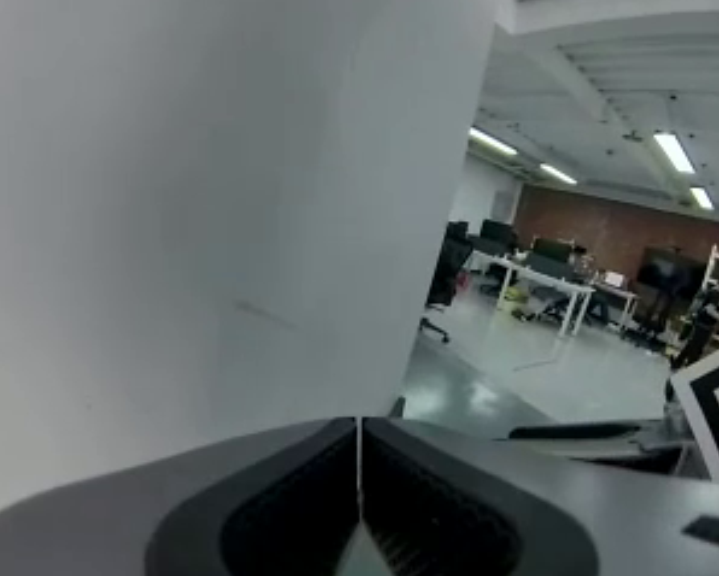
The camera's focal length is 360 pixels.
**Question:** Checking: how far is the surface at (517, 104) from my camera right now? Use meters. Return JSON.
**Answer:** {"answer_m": 3.90}

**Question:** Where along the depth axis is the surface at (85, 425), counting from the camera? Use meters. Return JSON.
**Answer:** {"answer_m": 0.22}

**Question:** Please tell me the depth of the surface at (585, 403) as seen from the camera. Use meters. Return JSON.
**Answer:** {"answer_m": 2.91}

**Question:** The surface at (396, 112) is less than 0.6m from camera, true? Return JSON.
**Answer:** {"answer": true}

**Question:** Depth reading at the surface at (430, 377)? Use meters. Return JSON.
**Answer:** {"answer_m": 2.31}

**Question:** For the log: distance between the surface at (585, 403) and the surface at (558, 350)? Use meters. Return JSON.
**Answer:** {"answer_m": 1.29}

